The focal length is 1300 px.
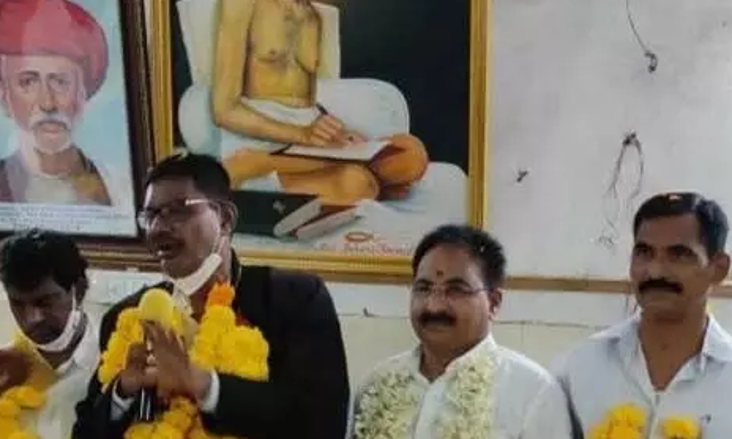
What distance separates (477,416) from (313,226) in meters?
1.48

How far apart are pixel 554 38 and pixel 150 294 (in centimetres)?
178

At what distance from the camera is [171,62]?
416 centimetres

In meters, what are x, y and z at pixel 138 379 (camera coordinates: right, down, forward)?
(-0.48, 0.34, 2.68)

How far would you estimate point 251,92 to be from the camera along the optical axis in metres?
4.11

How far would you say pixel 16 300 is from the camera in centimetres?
302

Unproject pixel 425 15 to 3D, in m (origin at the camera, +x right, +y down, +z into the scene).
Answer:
(0.17, -0.61, 3.95)

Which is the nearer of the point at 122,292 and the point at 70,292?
the point at 70,292

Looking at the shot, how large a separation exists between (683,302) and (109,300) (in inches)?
85.1

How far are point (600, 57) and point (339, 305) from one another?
1.09m

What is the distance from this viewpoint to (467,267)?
2.79 metres

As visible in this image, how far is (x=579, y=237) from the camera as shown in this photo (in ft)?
13.2

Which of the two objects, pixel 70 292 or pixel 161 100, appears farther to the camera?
pixel 161 100

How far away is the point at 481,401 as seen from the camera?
276 centimetres

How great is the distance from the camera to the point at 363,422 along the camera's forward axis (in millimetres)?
2873

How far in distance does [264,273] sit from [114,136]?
5.17ft

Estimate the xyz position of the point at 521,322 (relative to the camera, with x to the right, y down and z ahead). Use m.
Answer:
(0.47, 0.32, 4.02)

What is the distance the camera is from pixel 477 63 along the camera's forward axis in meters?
3.92

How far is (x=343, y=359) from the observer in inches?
113

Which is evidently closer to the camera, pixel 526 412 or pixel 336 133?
pixel 526 412

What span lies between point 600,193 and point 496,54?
530mm
